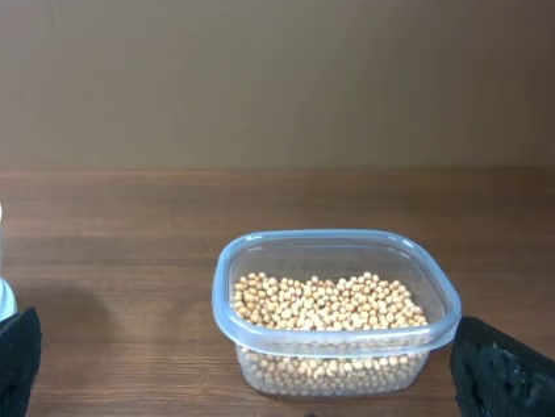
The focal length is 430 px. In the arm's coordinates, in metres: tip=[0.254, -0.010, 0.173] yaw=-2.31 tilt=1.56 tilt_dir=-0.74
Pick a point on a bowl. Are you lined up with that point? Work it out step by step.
Bowl: pixel (361, 362)
Spot straight below the gripper: below the picture
Offset right in the picture ≈ 0.071 m
Offset up in the picture ≈ 0.119 m
Picture right, in the arm's axes = (cos(yaw), sin(yaw)) = (cos(-2.31), sin(-2.31)) = (-0.674, -0.739)
Picture up, in the arm's axes = (-sin(yaw), cos(yaw)) = (0.739, -0.674)
Move = offset right × picture right + offset up × picture up = 0.071 × (-0.674, -0.739) + 0.119 × (0.739, -0.674) = (0.040, -0.133) m
Goal = tip + move = (0.254, -0.010) + (0.040, -0.133) = (0.294, -0.143) m
Length of the move = √(0.040² + (-0.133)²) = 0.139 m
Lined up (within 0.02 m)? 0.139 ≥ 0.02, so no
